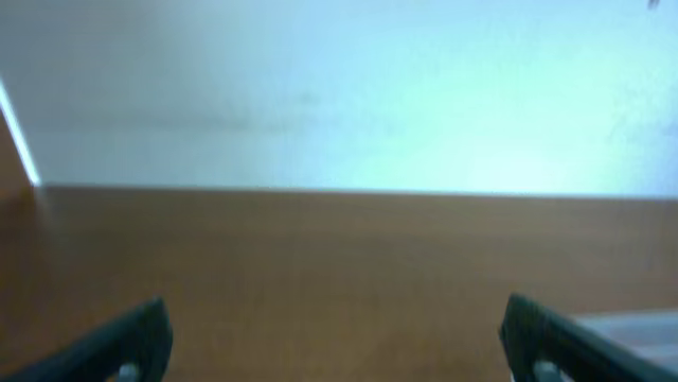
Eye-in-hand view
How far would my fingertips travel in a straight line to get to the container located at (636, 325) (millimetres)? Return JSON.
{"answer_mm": 270}
